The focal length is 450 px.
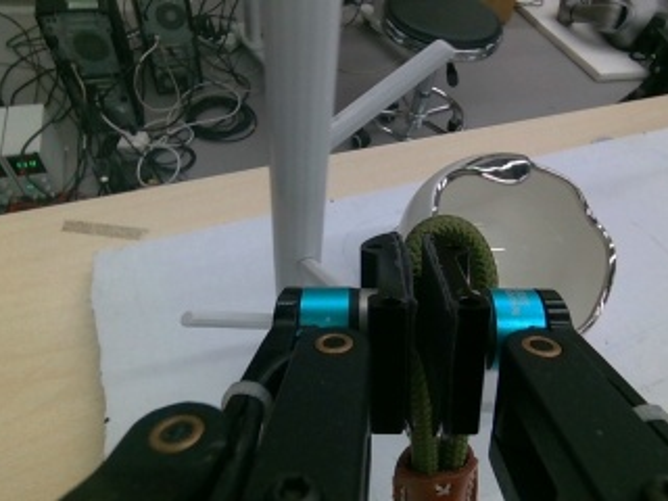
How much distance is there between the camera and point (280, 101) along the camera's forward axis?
130 mm

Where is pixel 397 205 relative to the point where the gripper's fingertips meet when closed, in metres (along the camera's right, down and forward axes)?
(0.040, -0.048, 0.293)

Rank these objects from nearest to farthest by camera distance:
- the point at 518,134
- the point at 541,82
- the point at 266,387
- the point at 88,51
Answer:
the point at 266,387 → the point at 518,134 → the point at 88,51 → the point at 541,82

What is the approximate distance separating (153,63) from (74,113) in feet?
0.981

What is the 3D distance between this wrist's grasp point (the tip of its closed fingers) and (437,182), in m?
0.164

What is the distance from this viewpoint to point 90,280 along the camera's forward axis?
349mm

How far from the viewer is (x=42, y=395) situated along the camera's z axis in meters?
0.291

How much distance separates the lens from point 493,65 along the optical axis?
77.87 inches

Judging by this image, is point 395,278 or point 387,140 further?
point 387,140

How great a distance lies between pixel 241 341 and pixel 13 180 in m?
1.192

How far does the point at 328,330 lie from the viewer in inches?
2.96

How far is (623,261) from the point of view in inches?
15.03

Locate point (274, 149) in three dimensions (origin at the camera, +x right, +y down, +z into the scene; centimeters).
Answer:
(-1.8, -3.2, 14.4)

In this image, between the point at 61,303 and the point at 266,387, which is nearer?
the point at 266,387

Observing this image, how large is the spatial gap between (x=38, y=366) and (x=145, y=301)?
0.073m

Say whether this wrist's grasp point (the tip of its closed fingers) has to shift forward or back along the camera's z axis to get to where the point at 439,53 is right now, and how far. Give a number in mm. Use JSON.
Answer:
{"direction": "forward", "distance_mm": 29}

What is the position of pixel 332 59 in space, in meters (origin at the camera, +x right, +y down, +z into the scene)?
(0.000, -0.052, 0.124)

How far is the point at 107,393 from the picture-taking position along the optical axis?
0.287m

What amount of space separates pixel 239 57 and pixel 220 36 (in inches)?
4.37

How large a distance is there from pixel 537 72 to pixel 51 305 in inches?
85.54

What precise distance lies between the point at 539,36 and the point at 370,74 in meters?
1.050

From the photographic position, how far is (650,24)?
1.986 meters

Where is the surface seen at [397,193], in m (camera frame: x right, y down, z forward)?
(0.060, -0.053, 0.417)

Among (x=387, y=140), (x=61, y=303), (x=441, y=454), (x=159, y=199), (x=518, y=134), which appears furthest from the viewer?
(x=387, y=140)

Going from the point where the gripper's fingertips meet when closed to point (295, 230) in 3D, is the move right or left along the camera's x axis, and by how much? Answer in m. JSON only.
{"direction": "left", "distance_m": 0.032}

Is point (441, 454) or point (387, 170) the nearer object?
point (441, 454)

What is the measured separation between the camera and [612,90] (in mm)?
1937
